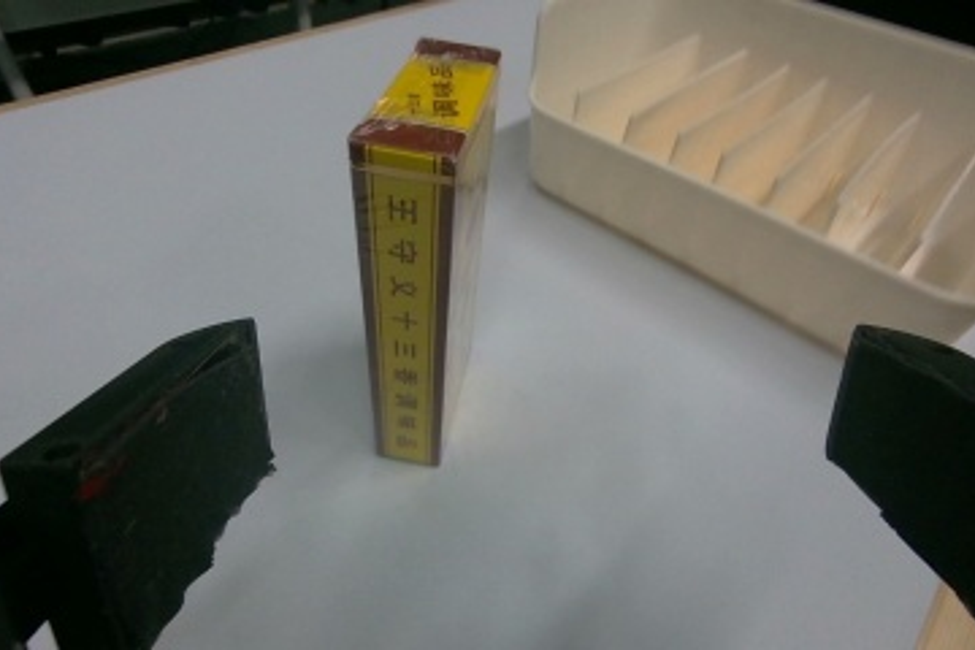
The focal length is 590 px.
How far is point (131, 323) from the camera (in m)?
0.24
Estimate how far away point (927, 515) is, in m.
0.08
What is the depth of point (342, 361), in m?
0.24
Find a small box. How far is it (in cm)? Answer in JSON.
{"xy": [423, 136], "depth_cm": 12.3}
